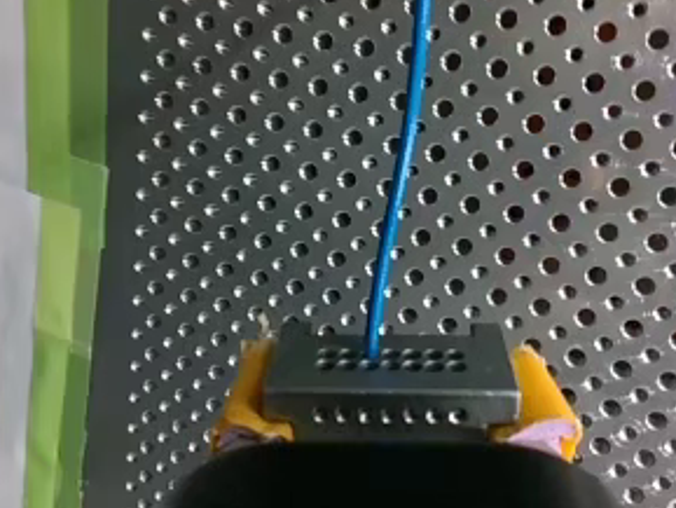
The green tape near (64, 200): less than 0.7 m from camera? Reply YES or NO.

YES

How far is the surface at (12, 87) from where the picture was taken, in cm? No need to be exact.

Somewhere near 39 cm.

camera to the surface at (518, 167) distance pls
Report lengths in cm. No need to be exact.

Maybe 31 cm.

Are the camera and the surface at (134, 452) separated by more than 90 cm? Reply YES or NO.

NO

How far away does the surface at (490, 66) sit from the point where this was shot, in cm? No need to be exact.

The surface at (490, 66) sits about 30 cm away.

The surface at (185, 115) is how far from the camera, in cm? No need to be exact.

36 cm.

